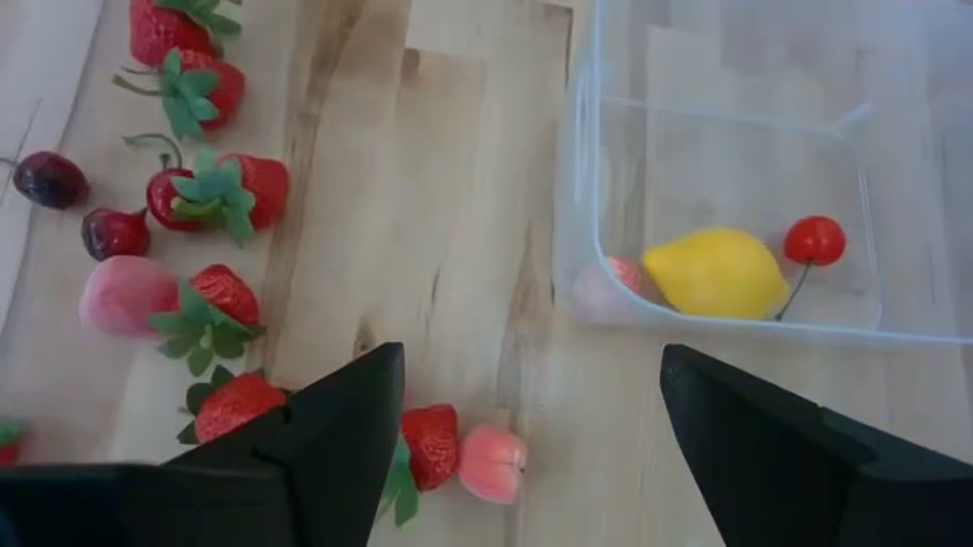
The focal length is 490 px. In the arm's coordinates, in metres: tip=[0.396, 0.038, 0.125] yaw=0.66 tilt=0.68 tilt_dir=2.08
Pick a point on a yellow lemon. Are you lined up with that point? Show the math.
Yellow lemon: pixel (715, 271)
Going straight down, the gripper lands at: (483, 402)
Offset right in the picture: about 0.092 m
Offset up in the picture: about 0.050 m
Picture right, in the arm's axes = (cos(yaw), sin(yaw)) = (cos(0.66), sin(0.66)) = (0.790, 0.613)
Picture up, in the arm's axes = (-sin(yaw), cos(yaw)) = (-0.613, 0.790)
Move = offset right * picture right + offset up * picture up = 0.092 * (0.790, 0.613) + 0.050 * (-0.613, 0.790) = (0.042, 0.096) m
Goal = tip + move = (0.396, 0.038) + (0.042, 0.096) = (0.438, 0.134) m
Distance to move = sqrt(0.042^2 + 0.096^2) = 0.105 m
Lined up (within 0.02 m)? 0.105 >= 0.02, so no
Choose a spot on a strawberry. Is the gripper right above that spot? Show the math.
Strawberry: pixel (429, 442)
Going straight down, the gripper lands at: (483, 402)
Offset right in the picture: about -0.023 m
Offset up in the picture: about -0.017 m
Picture right, in the arm's axes = (cos(yaw), sin(yaw)) = (cos(0.66), sin(0.66)) = (0.790, 0.613)
Picture up, in the arm's axes = (-sin(yaw), cos(yaw)) = (-0.613, 0.790)
Move = offset right * picture right + offset up * picture up = -0.023 * (0.790, 0.613) + (-0.017) * (-0.613, 0.790) = (-0.008, -0.028) m
Goal = tip + move = (0.396, 0.038) + (-0.008, -0.028) = (0.388, 0.010) m
Distance to move = sqrt((-0.008)^2 + (-0.028)^2) = 0.029 m
Lined up (within 0.02 m)? 0.029 >= 0.02, so no
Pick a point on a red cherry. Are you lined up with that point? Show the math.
Red cherry: pixel (817, 240)
Going straight down, the gripper lands at: (483, 402)
Offset right in the picture: about 0.158 m
Offset up in the picture: about 0.075 m
Picture right, in the arm's axes = (cos(yaw), sin(yaw)) = (cos(0.66), sin(0.66)) = (0.790, 0.613)
Picture up, in the arm's axes = (-sin(yaw), cos(yaw)) = (-0.613, 0.790)
Move = offset right * picture right + offset up * picture up = 0.158 * (0.790, 0.613) + 0.075 * (-0.613, 0.790) = (0.079, 0.156) m
Goal = tip + move = (0.396, 0.038) + (0.079, 0.156) = (0.475, 0.194) m
Distance to move = sqrt(0.079^2 + 0.156^2) = 0.175 m
Lined up (within 0.02 m)? 0.175 >= 0.02, so no
